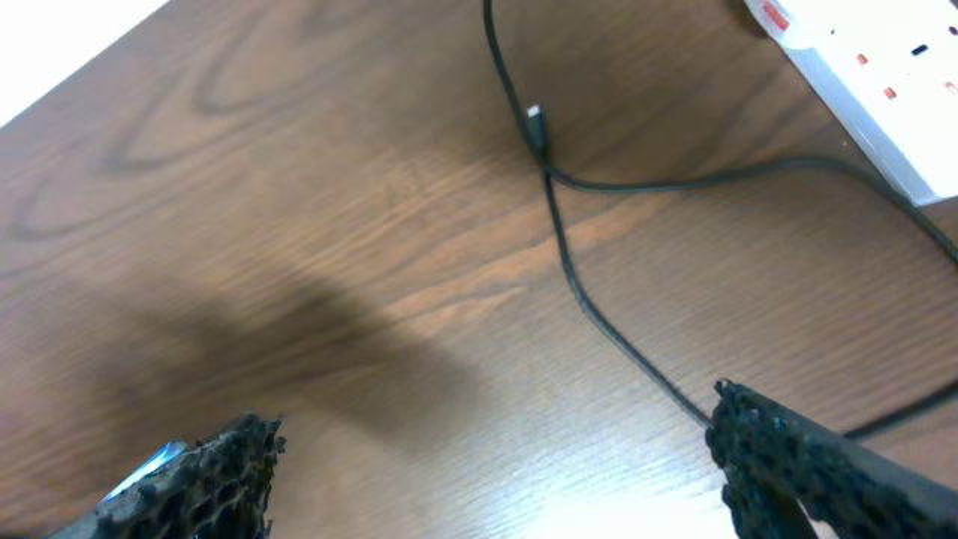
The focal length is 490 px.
* **the white socket near (885, 68) L/R of the gripper:** Right
* **the white socket near (885, 68) along-axis offset from the fingertips:** 19.3 cm
* **Up/down (gripper camera) from the tool axis to the white socket near (885, 68):** Up
